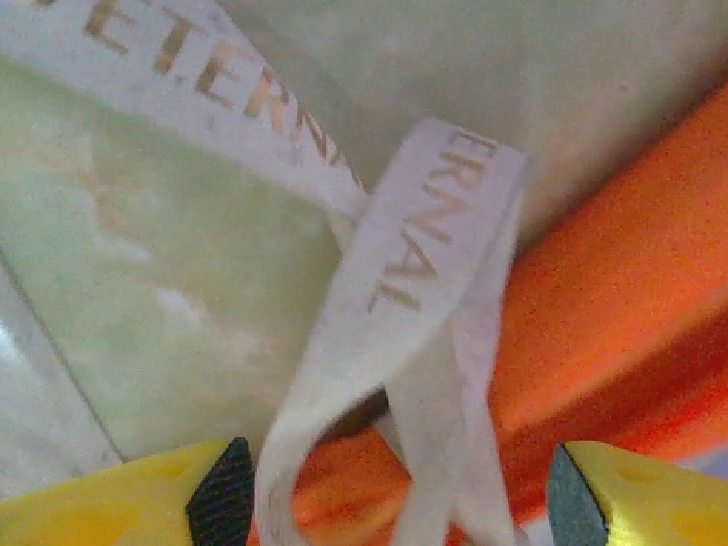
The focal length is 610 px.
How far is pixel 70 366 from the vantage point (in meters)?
0.134

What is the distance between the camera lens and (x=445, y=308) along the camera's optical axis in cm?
11.5

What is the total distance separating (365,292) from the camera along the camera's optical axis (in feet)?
0.383

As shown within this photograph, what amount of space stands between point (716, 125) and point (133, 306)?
153 mm

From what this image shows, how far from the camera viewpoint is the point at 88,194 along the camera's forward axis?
4.33 inches

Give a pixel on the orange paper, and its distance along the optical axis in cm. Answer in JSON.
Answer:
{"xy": [702, 229], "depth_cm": 15.1}

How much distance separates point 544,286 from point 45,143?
0.128 metres

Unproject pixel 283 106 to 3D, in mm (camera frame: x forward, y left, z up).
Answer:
(113, 15, 31)

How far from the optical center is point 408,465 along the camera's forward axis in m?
0.157

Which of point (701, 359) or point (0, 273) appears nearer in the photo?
point (0, 273)

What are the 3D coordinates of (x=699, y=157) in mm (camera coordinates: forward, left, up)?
(154, -89, 31)

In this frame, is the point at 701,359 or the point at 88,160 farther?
the point at 701,359

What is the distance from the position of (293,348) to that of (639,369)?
107 mm

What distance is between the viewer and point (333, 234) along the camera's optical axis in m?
0.142

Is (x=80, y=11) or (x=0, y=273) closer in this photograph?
(x=80, y=11)

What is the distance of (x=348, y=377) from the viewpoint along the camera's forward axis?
120 mm

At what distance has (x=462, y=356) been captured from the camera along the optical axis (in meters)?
0.138
